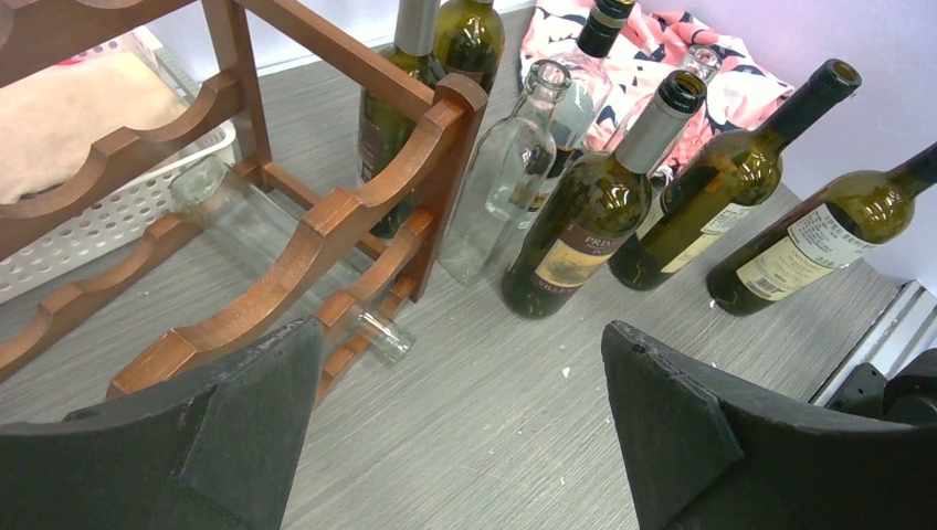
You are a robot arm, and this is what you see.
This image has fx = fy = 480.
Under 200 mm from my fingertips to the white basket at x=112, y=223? no
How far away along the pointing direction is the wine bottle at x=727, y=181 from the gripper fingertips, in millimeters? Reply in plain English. Looking down the gripper's axis, the fingertips are behind the wine bottle at x=727, y=181 by 242 mm.
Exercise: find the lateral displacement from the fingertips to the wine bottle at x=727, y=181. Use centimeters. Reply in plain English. I need to move sideways to line up with the wine bottle at x=727, y=181, and the move is 22.9 cm to the right.
